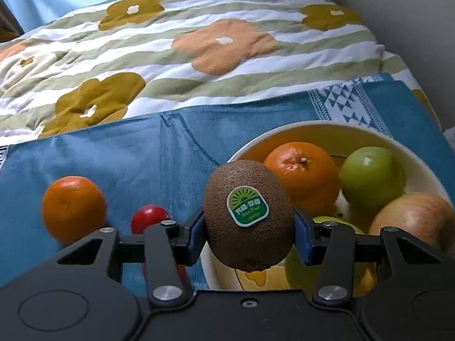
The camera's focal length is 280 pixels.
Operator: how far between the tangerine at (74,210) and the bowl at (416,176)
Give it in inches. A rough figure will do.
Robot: 11 in or so.
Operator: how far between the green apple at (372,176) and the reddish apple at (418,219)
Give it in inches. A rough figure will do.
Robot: 2 in or so.
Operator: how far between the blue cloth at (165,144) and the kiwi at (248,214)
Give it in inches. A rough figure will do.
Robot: 7 in or so.
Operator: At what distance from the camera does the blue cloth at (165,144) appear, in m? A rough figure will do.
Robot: I'd estimate 0.27 m.
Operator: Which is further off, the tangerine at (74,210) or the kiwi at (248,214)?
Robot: The tangerine is further.
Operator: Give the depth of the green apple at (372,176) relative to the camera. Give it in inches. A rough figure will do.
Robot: 7 in.
